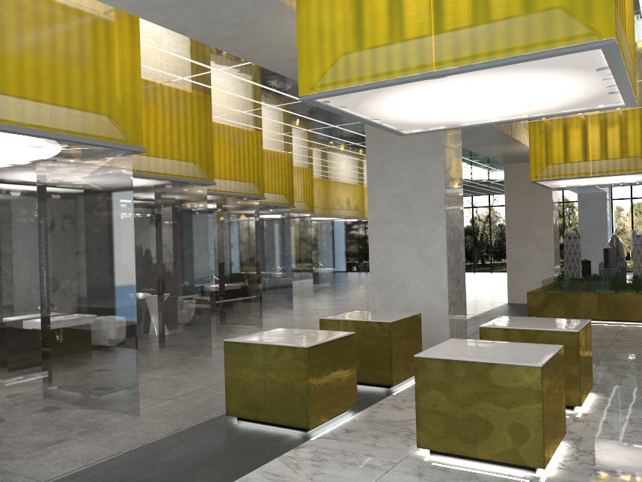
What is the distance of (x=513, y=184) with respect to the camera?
26.7 metres

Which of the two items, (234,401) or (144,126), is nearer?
(234,401)

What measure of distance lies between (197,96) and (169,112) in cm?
113

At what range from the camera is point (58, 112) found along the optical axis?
7.58m

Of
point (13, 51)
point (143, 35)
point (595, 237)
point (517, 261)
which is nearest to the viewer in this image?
point (13, 51)

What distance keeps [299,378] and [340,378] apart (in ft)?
3.17

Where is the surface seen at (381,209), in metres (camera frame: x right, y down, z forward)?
(1.23, -0.68, 14.26)

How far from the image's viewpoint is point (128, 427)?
27.4 feet

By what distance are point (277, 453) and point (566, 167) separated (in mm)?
15425

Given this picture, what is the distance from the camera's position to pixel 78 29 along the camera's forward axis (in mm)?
7926

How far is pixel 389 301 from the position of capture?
14.2 meters

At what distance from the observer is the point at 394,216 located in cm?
1414

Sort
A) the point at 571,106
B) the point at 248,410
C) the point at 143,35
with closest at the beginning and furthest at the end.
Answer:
the point at 248,410, the point at 571,106, the point at 143,35

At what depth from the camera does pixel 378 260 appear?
14.3 meters

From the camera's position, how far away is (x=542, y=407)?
710 cm

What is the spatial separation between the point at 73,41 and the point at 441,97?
4.63m

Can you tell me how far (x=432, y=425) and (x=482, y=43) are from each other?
409cm

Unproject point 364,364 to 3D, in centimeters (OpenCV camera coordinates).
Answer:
(68, 207, 1114)

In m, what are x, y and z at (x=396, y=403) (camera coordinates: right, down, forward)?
(1.10, 2.47, 10.12)

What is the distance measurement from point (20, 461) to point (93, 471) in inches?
38.8

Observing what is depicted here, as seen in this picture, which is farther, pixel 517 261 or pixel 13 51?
pixel 517 261

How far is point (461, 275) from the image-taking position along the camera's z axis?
14.6 meters
